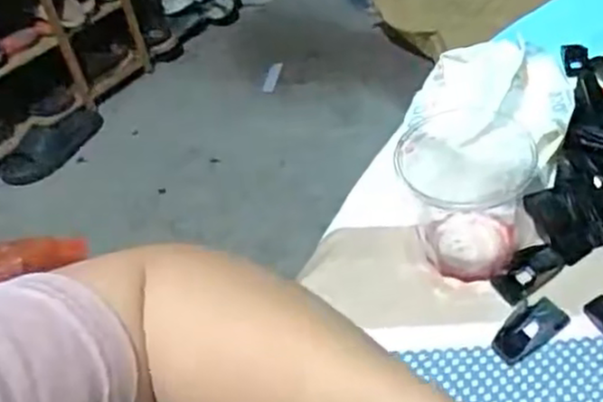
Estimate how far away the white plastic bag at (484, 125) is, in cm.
43.9
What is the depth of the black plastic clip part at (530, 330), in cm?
34.6
